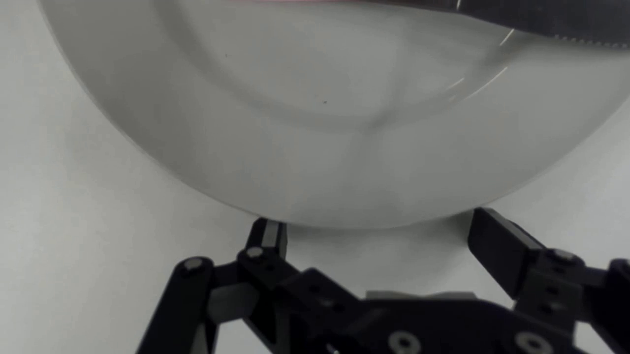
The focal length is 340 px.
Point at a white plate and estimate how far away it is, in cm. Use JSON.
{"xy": [348, 114], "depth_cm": 15.3}
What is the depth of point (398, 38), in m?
0.142
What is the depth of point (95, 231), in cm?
16.8
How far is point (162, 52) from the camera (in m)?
0.145
